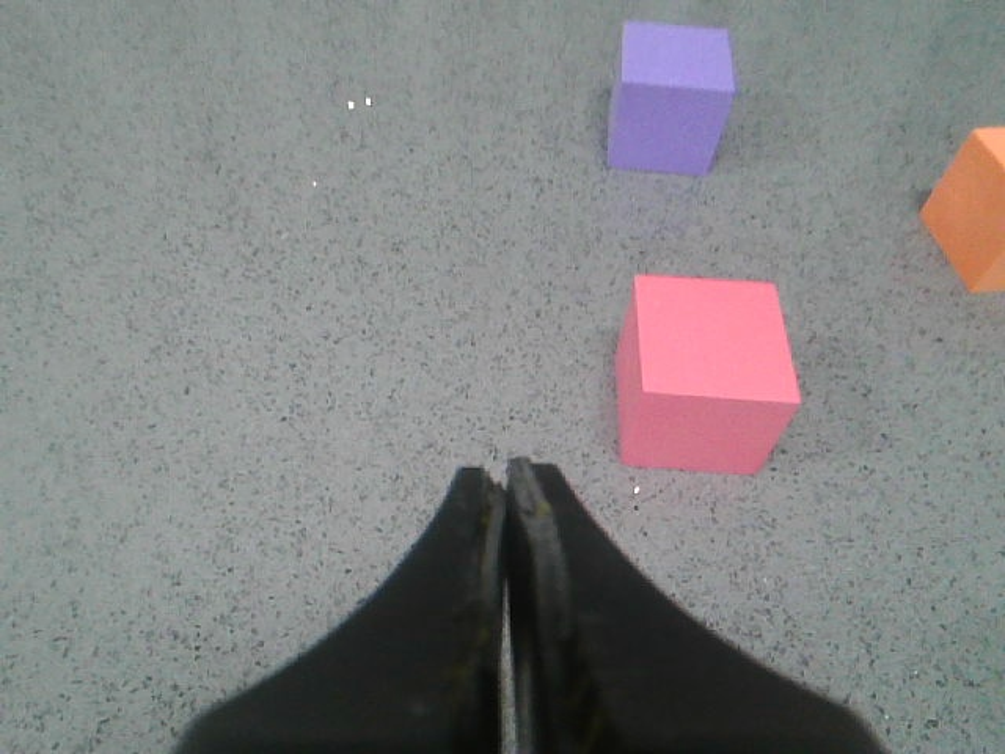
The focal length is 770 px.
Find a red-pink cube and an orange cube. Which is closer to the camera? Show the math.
Red-pink cube: at (707, 373), depth ≈ 29.8 cm
Orange cube: at (964, 208), depth ≈ 40.6 cm
Comparison: 29.8 < 40.6
Closer: red-pink cube
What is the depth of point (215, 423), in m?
0.347
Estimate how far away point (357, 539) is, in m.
0.316
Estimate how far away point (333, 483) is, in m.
0.331
